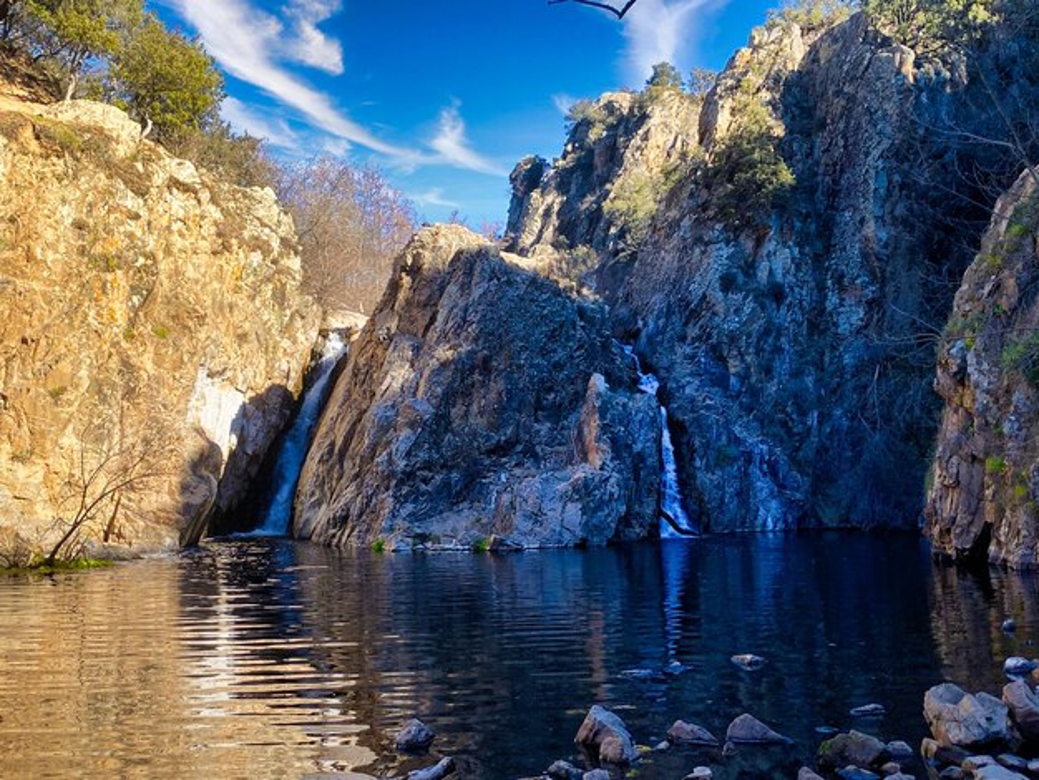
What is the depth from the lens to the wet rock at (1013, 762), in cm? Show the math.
Opposite edges: (994, 757), (1027, 768)
Physical span across the line of sight ~ 32.8 cm
Span in the image = sqrt((1027 - 994)**2 + (768 - 757)**2) = 35 px
Focal length ~ 890 px
Depth = focal length * physical span / span in the image = 890 * 32.8 / 35 = 834.1 cm
